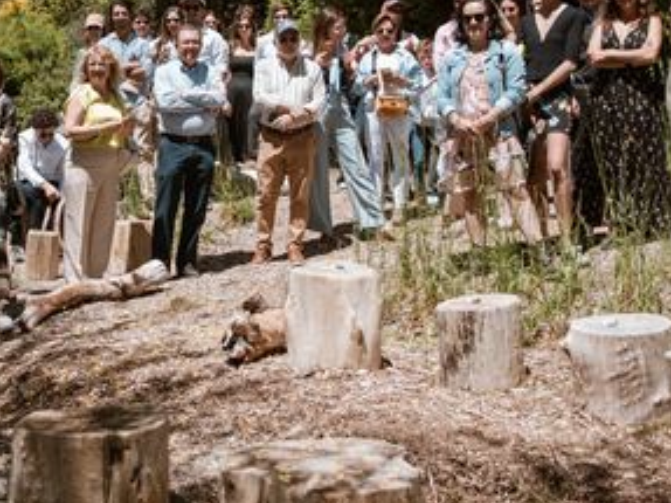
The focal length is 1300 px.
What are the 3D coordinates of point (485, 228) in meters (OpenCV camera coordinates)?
(0.84, -0.14, 7.57)

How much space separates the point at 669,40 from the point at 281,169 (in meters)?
6.15

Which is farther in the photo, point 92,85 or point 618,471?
point 92,85

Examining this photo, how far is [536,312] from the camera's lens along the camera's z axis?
6969 mm

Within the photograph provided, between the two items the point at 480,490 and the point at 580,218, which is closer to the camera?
the point at 480,490

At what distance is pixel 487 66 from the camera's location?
27.8 feet

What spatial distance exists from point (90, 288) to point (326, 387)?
133 inches

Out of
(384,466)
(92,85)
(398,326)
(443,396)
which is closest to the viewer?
(384,466)

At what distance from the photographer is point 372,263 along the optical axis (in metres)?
8.46

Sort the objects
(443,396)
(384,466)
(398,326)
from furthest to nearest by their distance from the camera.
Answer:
(398,326)
(443,396)
(384,466)

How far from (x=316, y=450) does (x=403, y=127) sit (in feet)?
22.0

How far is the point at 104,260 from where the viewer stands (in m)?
9.84

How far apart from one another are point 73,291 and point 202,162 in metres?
1.40

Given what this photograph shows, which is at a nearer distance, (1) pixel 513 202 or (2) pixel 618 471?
(2) pixel 618 471

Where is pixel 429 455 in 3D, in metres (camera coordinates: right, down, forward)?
(0.37, 0.82, 5.46)

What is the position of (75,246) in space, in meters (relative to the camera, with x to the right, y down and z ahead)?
(-1.95, -0.03, 9.72)

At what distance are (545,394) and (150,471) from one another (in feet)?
6.70

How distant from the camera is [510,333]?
244 inches

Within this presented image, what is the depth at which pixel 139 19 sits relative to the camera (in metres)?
12.9

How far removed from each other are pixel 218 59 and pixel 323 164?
127 centimetres

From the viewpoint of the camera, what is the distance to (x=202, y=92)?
31.6ft

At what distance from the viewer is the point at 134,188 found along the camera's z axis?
43.0 feet

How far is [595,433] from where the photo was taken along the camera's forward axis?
18.7 ft
